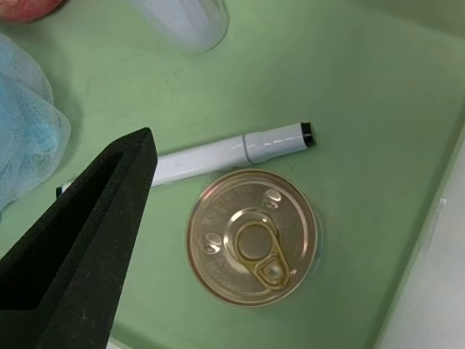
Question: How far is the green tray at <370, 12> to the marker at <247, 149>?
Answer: 106 millimeters

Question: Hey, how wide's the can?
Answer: 67 millimeters

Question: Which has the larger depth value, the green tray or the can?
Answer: The green tray

